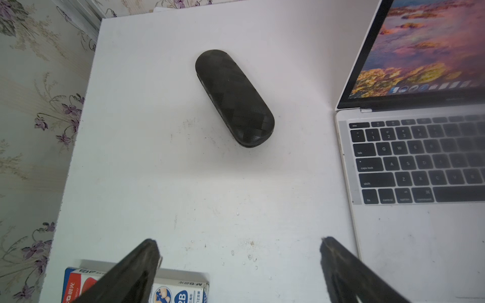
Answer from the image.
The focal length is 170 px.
[request] Distance the end effector must still advance to draw even with the long black oval case seen at (246, 115)? Give it in cm.
[reply] 16 cm
[request] Distance the end effector must still advance to draw even with the laptop? Give it in cm.
[reply] 16 cm
[request] Tell me whether the laptop is left or right of the end effector.
[reply] right
[request] Lateral shift needed to align the end effector with the long black oval case seen at (246, 115)? Give it in cm.
[reply] right 1 cm
